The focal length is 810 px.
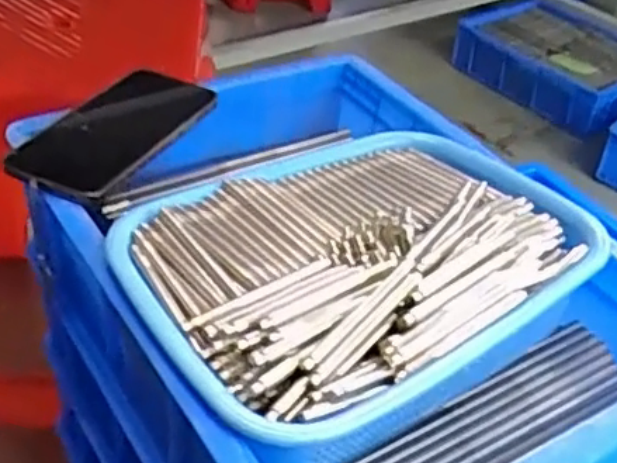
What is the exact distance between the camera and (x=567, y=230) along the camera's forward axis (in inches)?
20.80

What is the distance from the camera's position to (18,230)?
108.7 centimetres

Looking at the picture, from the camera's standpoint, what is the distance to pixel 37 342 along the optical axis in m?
1.222

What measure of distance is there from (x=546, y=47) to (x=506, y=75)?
0.135 meters

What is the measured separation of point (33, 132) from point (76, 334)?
5.55 inches

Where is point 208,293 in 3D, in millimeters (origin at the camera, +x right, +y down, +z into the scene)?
(-55, 34, 450)

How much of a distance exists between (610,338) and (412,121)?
22.2cm

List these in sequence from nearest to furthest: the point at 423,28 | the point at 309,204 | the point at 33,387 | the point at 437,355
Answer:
the point at 437,355, the point at 309,204, the point at 33,387, the point at 423,28

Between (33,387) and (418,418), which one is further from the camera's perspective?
(33,387)

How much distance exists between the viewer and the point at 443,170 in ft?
1.889

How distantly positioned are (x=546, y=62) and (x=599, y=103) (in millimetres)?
145

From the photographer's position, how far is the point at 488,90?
1723 mm

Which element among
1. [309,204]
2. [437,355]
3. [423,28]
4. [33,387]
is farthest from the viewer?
[423,28]

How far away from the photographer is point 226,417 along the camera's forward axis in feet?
1.251

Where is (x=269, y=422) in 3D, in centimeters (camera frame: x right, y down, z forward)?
(-1.8, 8.9, 37.6)

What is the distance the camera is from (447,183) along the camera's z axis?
56.1 centimetres

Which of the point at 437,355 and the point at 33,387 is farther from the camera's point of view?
the point at 33,387

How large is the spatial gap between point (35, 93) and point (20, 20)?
13.3 centimetres

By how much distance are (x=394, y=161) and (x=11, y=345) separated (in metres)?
0.837

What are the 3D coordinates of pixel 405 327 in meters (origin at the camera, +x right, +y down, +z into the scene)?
(0.051, 0.050, 0.425)

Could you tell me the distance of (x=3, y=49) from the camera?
74.4 centimetres

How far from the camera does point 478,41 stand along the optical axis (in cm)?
179.2
